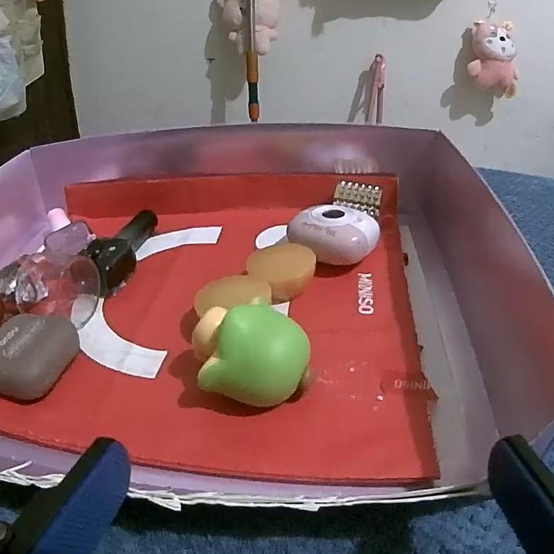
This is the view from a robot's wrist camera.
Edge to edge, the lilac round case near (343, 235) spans fifty-two millimetres.
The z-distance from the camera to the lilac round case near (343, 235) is two hundred thirty-six millimetres.
